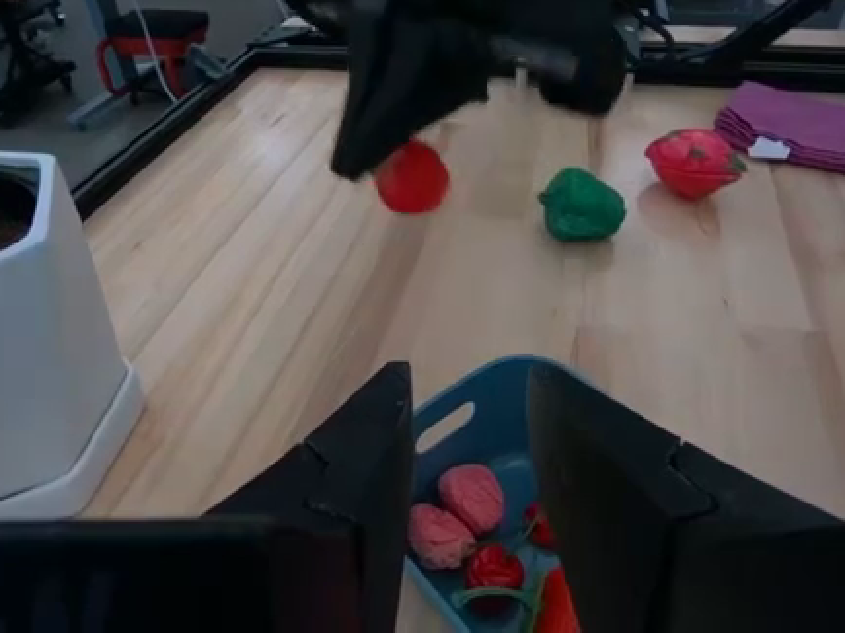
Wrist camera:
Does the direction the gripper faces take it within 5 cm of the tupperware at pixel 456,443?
no
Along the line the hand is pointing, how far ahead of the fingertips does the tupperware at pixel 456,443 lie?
14.2 cm
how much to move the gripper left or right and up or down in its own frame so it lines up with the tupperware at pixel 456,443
right: 0.9 cm, down: 10.4 cm
